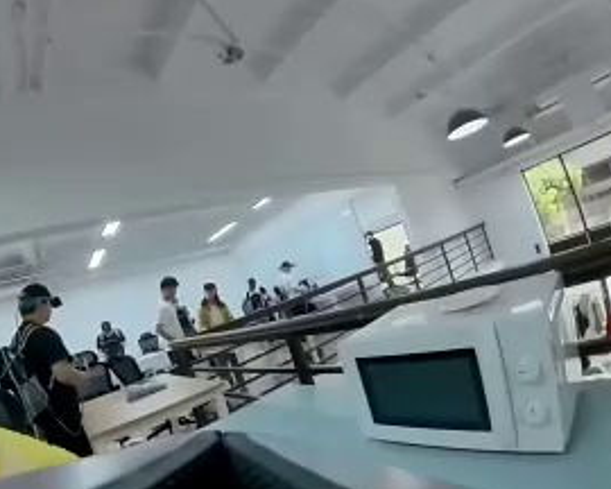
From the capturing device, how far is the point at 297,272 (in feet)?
19.838

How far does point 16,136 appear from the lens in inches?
82.79

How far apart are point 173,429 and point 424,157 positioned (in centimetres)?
587.3

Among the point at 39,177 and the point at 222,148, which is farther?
the point at 222,148

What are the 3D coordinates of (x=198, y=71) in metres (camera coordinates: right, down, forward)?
(-1.085, -1.875, 3.316)

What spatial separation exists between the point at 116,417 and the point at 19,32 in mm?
2573

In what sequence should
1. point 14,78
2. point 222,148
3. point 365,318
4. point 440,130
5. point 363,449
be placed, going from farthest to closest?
point 440,130 → point 222,148 → point 14,78 → point 365,318 → point 363,449

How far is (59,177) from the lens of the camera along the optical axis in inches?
90.84

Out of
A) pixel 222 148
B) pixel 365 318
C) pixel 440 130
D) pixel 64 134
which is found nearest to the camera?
pixel 365 318

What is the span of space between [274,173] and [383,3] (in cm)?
233.7

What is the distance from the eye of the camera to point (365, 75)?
15.087 ft

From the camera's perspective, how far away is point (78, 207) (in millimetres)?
2364

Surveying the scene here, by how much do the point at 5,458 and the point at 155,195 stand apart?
2955mm

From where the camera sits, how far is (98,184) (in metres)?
2.518

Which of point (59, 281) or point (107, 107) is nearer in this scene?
point (107, 107)

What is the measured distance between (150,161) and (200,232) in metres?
2.876

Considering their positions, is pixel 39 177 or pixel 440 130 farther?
pixel 440 130

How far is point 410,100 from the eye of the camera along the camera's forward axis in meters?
5.573

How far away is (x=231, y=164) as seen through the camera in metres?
3.474

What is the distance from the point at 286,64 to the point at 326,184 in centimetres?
159.1

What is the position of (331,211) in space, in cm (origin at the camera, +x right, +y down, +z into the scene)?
(44.7, -55.5, 587.4)

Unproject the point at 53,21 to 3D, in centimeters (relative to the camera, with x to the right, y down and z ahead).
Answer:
(-161.1, -155.3, 167.0)

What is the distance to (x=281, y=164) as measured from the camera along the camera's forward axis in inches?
154.60
